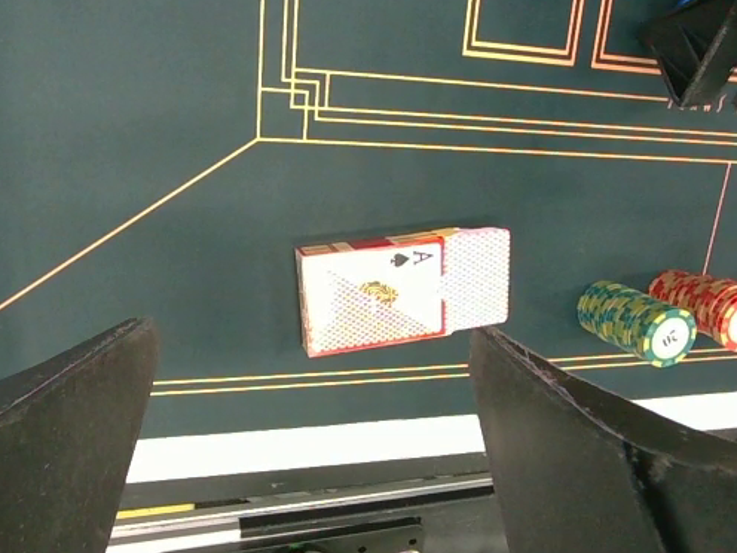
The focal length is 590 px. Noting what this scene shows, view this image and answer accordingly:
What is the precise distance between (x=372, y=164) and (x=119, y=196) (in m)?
0.15

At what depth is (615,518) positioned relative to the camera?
75 millimetres

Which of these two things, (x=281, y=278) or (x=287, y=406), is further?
(x=287, y=406)

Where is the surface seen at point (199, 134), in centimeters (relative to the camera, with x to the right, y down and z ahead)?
(-9.5, -8.0, 32.2)

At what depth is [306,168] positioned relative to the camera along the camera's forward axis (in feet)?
1.14

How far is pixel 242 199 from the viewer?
339 mm

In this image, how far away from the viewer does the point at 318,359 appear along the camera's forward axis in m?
0.38

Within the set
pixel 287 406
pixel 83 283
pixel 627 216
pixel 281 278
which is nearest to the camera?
pixel 83 283

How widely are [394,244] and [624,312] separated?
0.16 meters

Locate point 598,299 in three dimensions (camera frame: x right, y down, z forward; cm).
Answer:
(16.0, 1.6, 42.0)

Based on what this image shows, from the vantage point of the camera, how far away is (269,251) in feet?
1.16

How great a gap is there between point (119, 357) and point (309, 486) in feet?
1.07

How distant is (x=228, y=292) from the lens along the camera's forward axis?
353 millimetres

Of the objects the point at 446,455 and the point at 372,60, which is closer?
the point at 372,60

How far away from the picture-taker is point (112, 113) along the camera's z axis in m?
0.30

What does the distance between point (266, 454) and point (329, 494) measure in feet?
0.22

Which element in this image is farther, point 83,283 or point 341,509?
point 341,509

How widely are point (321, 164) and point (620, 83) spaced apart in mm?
209

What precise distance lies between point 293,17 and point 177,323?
0.622 feet

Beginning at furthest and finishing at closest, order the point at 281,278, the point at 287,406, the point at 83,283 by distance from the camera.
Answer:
the point at 287,406 > the point at 281,278 > the point at 83,283

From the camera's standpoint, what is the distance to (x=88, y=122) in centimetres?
30.2

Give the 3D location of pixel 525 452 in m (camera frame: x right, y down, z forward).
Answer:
(0.029, 0.033, 0.110)

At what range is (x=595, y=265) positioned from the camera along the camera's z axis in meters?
0.43
